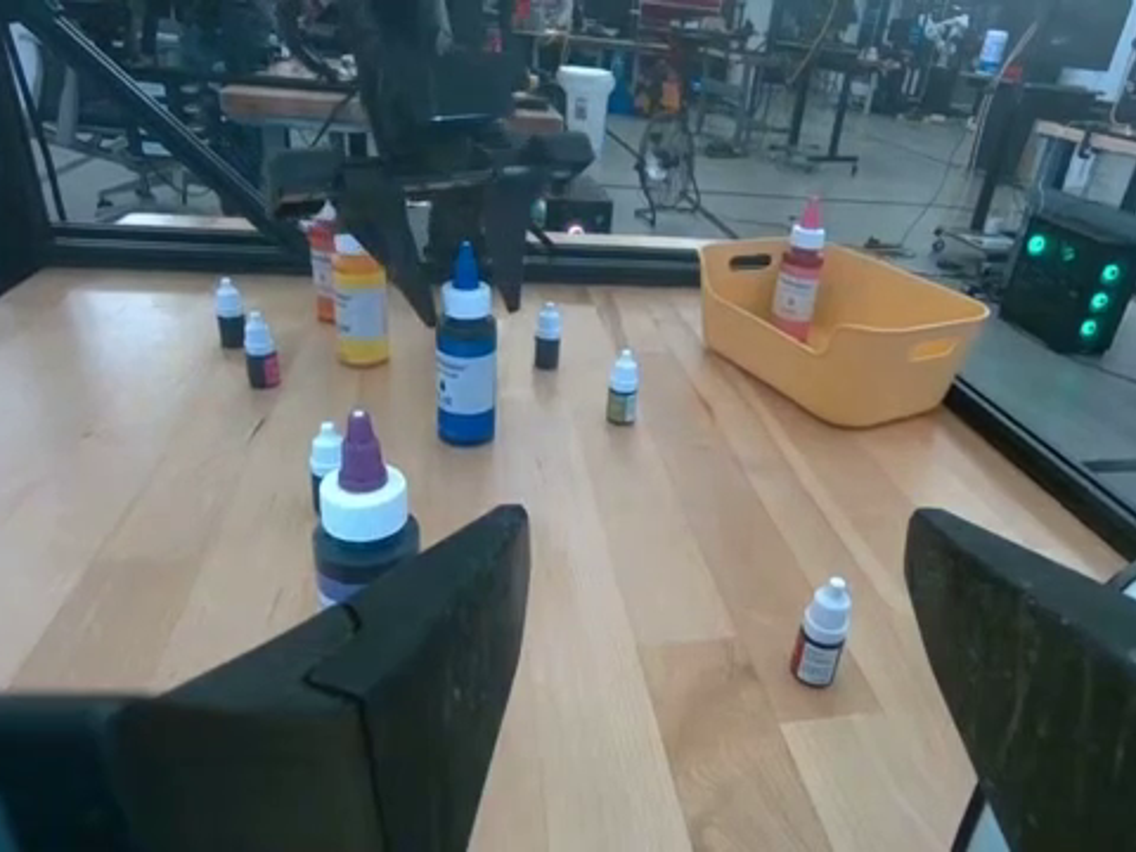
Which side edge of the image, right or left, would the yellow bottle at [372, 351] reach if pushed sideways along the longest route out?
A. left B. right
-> B.
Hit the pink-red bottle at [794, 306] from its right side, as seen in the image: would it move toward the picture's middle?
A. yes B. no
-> A.
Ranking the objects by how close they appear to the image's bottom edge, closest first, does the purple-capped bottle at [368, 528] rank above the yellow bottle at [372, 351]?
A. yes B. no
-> A.
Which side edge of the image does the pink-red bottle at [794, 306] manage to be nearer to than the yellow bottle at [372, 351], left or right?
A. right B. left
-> A.
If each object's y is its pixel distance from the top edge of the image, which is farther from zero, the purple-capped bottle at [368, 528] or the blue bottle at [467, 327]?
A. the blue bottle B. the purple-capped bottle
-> B.
